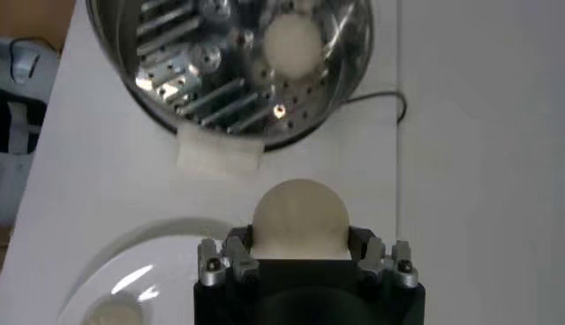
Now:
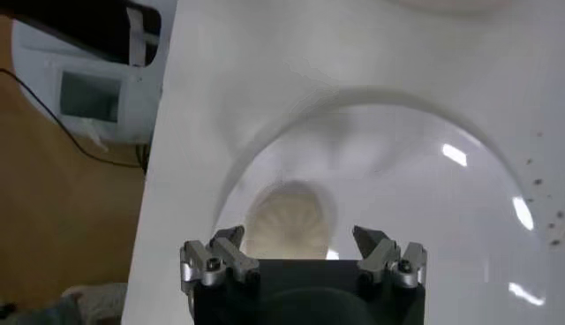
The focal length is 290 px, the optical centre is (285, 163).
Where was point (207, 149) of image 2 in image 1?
[52, 270]
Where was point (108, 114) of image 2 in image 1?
out of view
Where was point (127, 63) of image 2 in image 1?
[6, 151]
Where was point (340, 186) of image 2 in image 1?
[157, 289]
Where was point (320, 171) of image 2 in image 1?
[141, 280]
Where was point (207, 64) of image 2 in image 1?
[56, 205]
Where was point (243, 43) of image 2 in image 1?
[86, 188]
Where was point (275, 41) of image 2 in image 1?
[112, 185]
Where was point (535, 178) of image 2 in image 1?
hidden
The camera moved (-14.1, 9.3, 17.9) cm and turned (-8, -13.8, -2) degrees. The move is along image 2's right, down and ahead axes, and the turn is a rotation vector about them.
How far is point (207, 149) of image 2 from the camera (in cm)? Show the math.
Match in image 1: (52, 270)
Lens distortion: small
Corrected for the turn = (52, 270) rotated by (8, 13.8, 2) degrees = (153, 209)
Disparity in y = 209 - 149 = 60 px
Pixels from centre = 209 - 163 = 46 px
Depth = (focal length * move down - pixels from centre * move ahead) / disparity = (290 * 9.3 - 46 * 17.9) / 60 = (2697 - 823.4) / 60 = 1873.6 / 60 = 31.2 cm
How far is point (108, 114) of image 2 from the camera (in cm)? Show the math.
Match in image 1: out of view, so can't triangulate
Estimated depth ~ 82.1 cm
